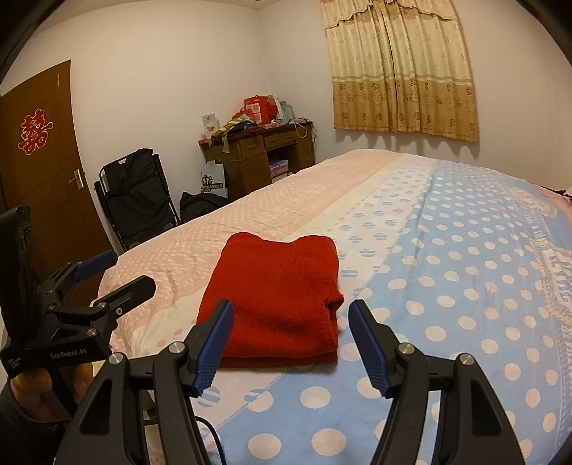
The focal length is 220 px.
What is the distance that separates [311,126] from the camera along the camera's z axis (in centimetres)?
234.4

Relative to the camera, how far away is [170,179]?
177.0cm

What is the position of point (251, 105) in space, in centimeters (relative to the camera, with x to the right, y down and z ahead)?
(-37.6, -137.4, 210.4)

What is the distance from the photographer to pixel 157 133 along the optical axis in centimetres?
155.5

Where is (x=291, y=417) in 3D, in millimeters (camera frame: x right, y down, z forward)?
(4, 178, 161)

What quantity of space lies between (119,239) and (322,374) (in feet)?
5.893

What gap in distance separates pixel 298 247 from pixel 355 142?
2159 millimetres

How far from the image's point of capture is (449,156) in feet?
5.163

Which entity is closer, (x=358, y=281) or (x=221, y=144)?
(x=358, y=281)

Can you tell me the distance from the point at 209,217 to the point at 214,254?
222mm

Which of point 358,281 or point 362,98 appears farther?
point 362,98

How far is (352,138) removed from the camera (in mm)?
2154

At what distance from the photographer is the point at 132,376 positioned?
0.193 feet

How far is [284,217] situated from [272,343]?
383 mm

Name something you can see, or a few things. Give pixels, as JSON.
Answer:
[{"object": "brown door", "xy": [37, 170]}]

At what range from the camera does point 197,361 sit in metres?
0.069

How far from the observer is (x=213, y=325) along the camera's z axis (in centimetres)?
9.2

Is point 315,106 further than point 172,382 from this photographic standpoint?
Yes
